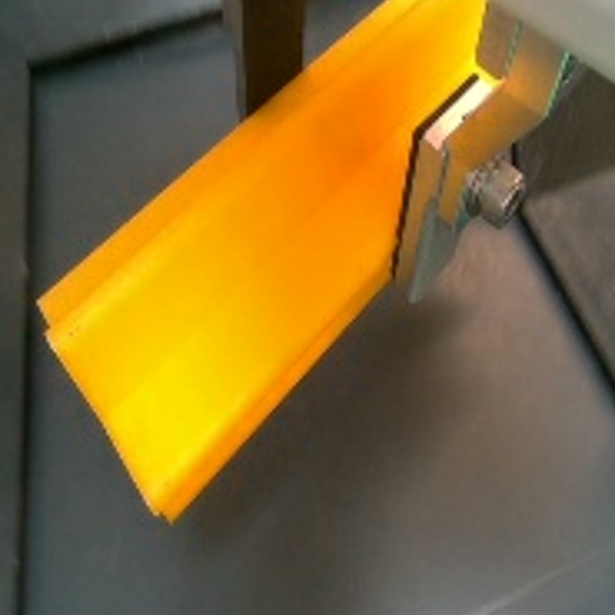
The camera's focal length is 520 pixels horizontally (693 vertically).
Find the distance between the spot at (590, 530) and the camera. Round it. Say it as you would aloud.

seventeen centimetres

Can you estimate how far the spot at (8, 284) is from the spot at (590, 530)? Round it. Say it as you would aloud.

twenty-two centimetres

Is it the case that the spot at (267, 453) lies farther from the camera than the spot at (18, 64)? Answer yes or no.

no

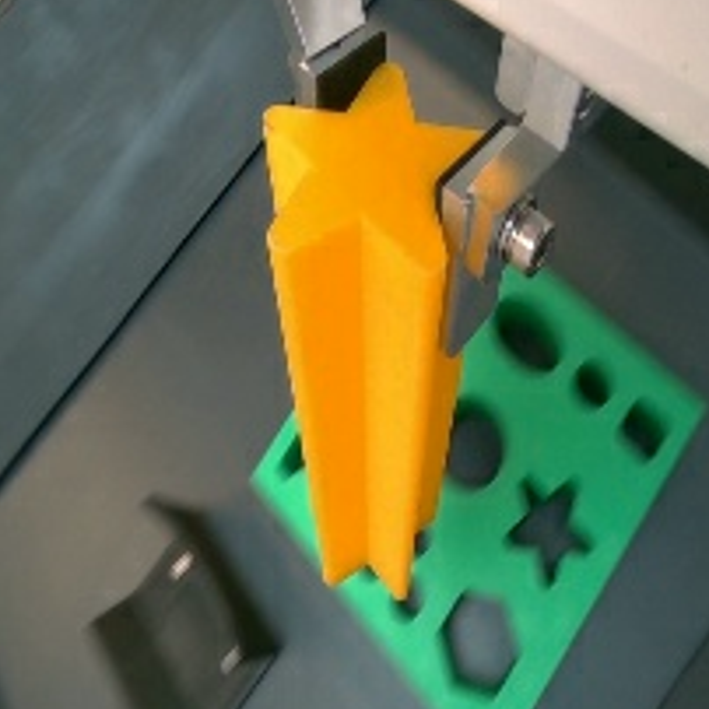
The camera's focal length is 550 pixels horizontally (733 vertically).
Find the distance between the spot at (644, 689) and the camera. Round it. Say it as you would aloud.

thirty-seven centimetres

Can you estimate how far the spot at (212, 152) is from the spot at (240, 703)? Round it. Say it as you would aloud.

thirty-eight centimetres

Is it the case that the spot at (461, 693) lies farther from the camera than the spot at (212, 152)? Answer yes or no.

no

